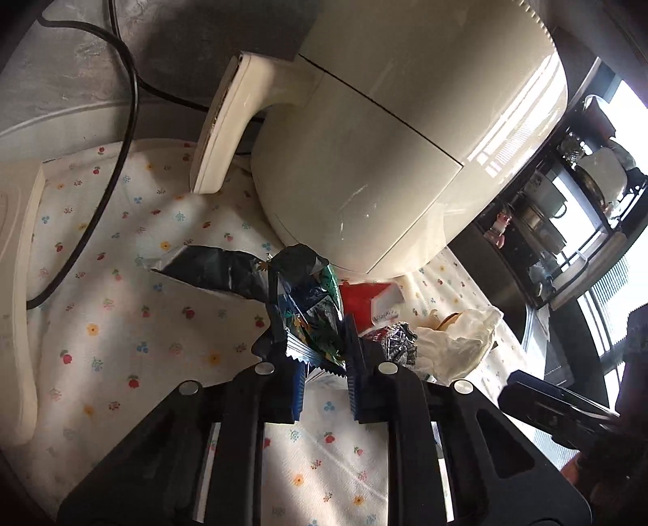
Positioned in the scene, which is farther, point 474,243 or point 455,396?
point 474,243

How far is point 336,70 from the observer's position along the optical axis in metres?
0.116

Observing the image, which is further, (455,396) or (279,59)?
(279,59)

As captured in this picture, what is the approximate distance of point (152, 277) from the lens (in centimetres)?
13.3

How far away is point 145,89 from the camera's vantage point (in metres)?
0.155

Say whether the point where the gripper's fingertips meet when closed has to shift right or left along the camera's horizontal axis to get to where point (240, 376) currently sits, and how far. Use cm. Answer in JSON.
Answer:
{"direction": "left", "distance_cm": 2.7}

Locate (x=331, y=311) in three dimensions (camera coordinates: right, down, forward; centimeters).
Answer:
(0.4, 2.5, 11.7)

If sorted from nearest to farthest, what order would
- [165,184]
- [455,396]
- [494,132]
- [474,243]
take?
[455,396], [494,132], [165,184], [474,243]

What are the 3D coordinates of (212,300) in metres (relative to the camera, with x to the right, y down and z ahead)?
(-0.070, 0.025, 0.144)

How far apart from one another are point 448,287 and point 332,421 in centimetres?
22.3

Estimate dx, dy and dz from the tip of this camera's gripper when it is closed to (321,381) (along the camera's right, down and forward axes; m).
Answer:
(-0.001, 0.045, 0.018)

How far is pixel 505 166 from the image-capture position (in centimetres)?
13.9

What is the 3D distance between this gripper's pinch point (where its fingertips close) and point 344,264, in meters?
0.063

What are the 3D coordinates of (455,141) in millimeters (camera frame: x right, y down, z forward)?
(70, -63, 109)

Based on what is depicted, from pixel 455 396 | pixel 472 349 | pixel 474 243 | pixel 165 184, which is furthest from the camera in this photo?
pixel 474 243

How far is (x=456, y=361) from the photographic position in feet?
0.454

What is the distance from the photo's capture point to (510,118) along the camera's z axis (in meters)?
0.097

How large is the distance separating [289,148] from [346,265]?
9.4 centimetres

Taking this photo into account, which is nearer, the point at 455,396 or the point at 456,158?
the point at 455,396

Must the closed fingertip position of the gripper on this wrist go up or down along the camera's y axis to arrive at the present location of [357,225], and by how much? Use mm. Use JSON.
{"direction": "up", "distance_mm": 56}

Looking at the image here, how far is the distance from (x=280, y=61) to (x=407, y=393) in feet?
0.583

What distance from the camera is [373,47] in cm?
9.7

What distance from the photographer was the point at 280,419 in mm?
64

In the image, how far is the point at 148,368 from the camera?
10.3cm

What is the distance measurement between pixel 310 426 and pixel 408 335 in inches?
3.54

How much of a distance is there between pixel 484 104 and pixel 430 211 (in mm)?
78

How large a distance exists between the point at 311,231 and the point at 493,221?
46.8 cm
